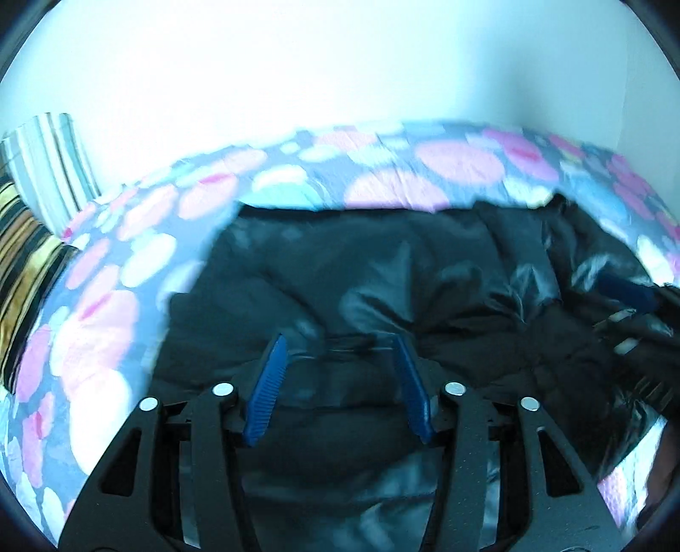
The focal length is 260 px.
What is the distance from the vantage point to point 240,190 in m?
0.381

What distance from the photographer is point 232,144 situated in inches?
22.12

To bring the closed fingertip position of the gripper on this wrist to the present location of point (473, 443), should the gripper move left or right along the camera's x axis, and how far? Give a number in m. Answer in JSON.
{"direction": "right", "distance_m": 0.033}

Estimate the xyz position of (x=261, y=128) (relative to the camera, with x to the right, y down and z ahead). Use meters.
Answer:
(-0.199, -0.364, 0.562)

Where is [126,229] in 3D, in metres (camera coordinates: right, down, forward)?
(-0.424, -0.089, 0.385)

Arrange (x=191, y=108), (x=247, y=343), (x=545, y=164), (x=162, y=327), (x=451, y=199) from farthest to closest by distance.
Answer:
(x=191, y=108) → (x=545, y=164) → (x=451, y=199) → (x=162, y=327) → (x=247, y=343)

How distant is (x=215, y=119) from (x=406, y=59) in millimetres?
491

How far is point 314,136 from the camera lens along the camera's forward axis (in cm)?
49.7

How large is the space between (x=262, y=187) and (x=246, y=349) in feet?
0.902

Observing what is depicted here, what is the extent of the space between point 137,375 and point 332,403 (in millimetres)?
191

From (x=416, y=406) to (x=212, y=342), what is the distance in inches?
6.61

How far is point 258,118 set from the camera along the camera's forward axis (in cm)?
54.1

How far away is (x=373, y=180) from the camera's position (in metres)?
0.342

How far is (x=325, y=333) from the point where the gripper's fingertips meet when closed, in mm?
55

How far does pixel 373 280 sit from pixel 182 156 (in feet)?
2.324

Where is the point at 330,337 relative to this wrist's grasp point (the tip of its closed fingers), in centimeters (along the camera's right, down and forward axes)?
(-0.7, 1.0, 5.1)

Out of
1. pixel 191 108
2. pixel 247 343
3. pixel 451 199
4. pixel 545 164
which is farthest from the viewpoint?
pixel 191 108

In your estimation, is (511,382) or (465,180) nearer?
(511,382)

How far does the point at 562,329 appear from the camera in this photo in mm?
145

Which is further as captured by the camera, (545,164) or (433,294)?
(545,164)

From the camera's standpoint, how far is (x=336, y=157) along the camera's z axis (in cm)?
40.6

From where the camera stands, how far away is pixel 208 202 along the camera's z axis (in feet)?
1.236

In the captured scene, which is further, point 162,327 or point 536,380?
point 162,327

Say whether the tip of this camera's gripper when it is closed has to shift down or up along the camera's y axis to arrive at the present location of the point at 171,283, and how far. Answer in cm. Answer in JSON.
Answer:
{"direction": "up", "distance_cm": 2.4}

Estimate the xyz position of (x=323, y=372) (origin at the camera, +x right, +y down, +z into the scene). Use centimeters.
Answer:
(-1.1, 6.6, 16.8)

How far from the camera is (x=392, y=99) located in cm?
50.8

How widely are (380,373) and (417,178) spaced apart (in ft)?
0.900
